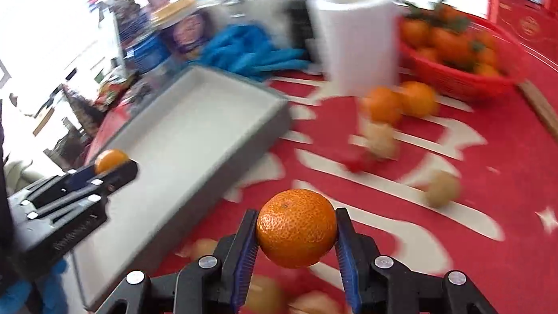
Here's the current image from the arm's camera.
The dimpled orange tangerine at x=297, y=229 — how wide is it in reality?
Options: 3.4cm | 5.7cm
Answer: 3.4cm
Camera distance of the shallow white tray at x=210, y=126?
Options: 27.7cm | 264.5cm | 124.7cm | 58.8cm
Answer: 27.7cm
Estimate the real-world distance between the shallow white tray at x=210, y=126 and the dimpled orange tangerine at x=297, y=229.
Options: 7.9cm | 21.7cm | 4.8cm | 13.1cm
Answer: 21.7cm
